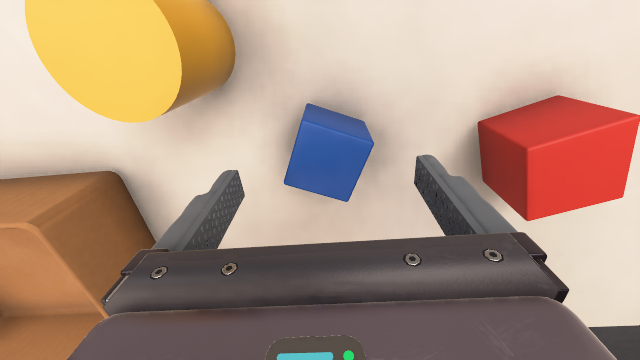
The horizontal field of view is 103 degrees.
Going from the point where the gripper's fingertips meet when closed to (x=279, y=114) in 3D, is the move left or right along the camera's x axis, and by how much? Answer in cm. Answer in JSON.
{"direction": "left", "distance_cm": 3.7}

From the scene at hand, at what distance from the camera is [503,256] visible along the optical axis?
2.61 inches

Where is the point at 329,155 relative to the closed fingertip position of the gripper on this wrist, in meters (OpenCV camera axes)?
(0.002, -0.014, 0.007)

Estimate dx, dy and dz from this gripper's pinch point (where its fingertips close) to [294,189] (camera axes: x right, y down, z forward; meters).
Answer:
(-0.028, 0.011, 0.079)

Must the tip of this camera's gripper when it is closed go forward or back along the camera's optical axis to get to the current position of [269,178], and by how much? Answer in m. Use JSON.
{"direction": "forward", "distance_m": 0.074}

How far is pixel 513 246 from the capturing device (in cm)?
6.9

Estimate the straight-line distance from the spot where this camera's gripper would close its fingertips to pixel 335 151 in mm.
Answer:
18

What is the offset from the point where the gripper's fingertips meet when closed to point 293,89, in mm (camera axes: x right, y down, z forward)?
(-25, -68, 35)

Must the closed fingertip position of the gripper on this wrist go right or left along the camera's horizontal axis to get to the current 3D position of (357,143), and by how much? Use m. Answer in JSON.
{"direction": "right", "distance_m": 0.020}

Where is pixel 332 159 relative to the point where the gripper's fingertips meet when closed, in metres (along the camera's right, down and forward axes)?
(0.004, -0.011, 0.008)

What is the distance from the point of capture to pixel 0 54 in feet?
0.626

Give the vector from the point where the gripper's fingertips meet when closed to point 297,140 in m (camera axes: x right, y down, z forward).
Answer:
(-0.019, -0.023, 0.002)

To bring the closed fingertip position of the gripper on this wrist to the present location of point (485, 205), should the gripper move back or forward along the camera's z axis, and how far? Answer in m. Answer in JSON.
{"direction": "back", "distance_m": 0.059}

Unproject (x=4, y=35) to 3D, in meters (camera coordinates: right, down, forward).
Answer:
(-0.228, -0.105, 0.185)

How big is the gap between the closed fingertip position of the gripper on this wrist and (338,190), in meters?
0.024

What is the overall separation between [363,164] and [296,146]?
0.153 ft

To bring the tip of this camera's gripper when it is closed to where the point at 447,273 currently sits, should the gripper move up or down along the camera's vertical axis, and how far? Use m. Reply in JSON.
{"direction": "down", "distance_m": 0.026}

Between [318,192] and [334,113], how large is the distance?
0.063 meters

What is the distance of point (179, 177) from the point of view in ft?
0.784

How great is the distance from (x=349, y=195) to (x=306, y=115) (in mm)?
64
